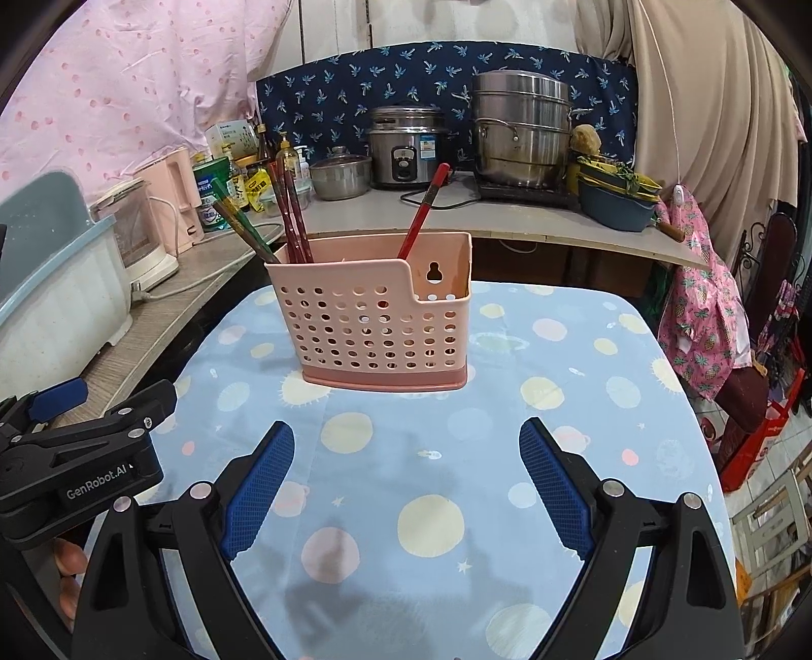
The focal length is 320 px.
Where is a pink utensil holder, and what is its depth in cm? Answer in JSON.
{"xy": [376, 322], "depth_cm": 27.9}
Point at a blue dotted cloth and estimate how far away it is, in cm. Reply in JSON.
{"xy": [407, 537], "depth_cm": 20.9}
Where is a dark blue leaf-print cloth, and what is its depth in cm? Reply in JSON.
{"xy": [323, 101], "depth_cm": 90.1}
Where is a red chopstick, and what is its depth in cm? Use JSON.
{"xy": [444, 168], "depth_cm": 23.6}
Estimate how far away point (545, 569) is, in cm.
17.4
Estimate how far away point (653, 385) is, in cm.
29.3
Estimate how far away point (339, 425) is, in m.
0.30
